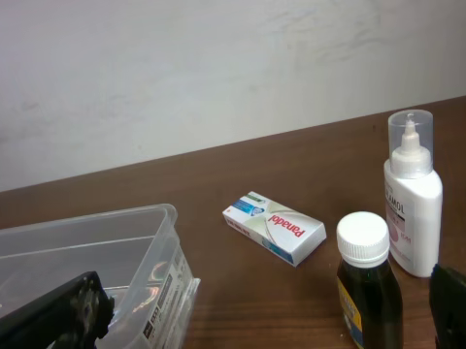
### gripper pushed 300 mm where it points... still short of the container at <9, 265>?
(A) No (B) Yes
(A)

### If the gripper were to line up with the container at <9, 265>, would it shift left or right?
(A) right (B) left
(B)

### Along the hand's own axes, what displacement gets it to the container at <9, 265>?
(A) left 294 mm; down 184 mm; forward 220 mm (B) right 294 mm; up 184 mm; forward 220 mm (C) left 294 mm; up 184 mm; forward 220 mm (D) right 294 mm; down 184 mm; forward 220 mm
(A)

